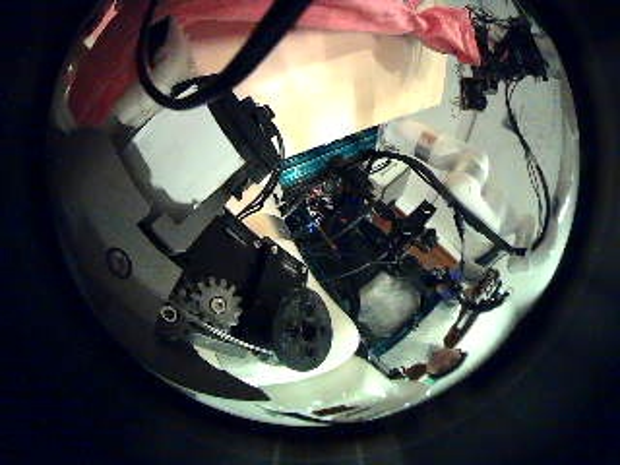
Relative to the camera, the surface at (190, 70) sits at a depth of 122 millimeters.
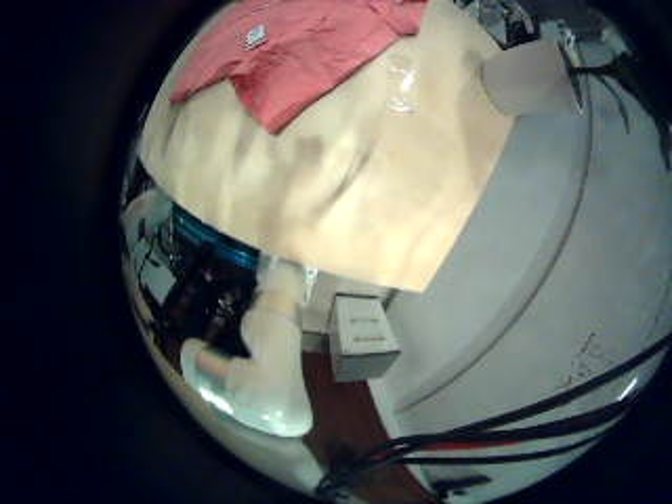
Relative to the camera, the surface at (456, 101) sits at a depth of 275 millimeters.
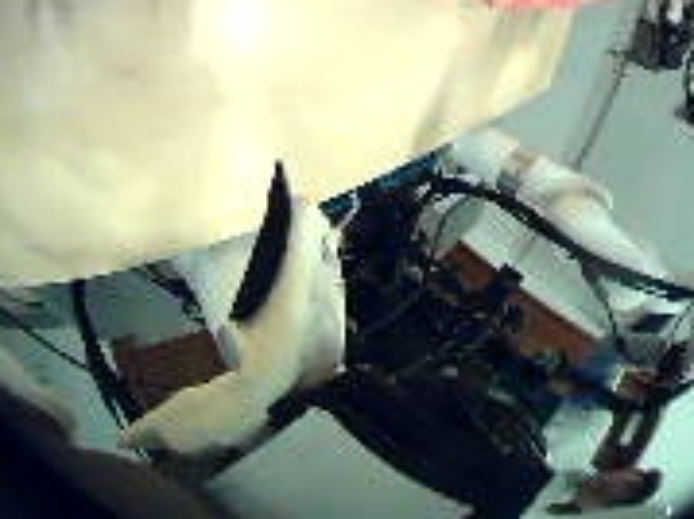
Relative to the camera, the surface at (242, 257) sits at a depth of 328 millimeters.
